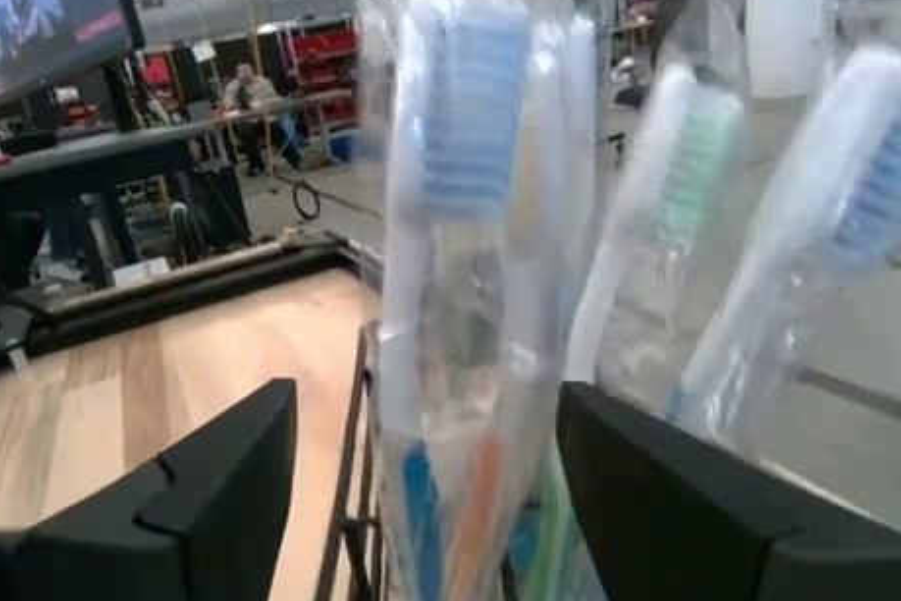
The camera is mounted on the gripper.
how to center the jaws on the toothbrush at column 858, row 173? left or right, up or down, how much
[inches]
2.3 inches to the right; 1.6 inches up

